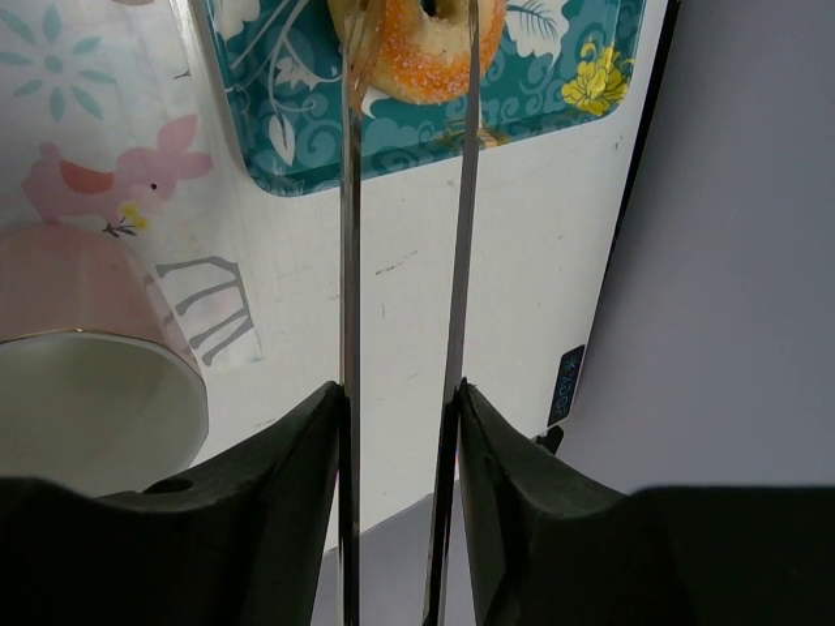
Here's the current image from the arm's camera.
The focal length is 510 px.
Would the teal floral tray @ (561, 71) have to move leftward in the picture to reach its centre?
Yes.
For someone being photographed and looking back at this camera, is the teal floral tray @ (561, 71) on their right or left?
Left.
